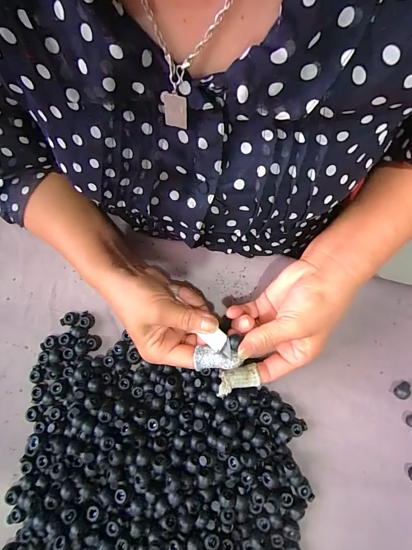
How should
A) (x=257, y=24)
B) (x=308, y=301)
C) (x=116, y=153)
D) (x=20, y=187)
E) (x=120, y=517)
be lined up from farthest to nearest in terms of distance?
(x=20, y=187)
(x=120, y=517)
(x=308, y=301)
(x=116, y=153)
(x=257, y=24)

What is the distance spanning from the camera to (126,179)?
9.48 inches

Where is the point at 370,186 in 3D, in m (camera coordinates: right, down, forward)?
(0.159, -0.086, 0.290)

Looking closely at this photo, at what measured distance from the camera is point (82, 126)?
22.0 cm

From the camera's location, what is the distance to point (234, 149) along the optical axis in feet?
0.72

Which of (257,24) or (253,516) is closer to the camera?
(257,24)

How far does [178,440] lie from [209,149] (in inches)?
10.67

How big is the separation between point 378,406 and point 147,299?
27.4 centimetres

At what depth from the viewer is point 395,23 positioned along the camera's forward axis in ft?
0.48

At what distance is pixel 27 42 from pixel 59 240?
0.18 metres

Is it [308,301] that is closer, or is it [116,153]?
[116,153]

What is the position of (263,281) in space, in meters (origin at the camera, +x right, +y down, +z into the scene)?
(0.069, 0.008, 0.359)

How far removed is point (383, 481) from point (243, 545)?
15.5 cm

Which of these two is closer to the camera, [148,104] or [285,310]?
[148,104]

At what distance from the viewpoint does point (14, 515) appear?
30.0 cm

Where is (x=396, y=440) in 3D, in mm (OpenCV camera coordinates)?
(202, 175, 318)

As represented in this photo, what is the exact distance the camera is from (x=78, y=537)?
0.922 feet

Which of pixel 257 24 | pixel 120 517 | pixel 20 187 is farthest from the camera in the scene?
pixel 20 187

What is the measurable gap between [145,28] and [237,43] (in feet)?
0.17

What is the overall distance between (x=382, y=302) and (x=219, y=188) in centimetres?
25.3

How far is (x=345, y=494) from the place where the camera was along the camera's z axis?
30.5 centimetres

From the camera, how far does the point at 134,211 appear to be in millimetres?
264

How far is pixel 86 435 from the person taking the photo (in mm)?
303
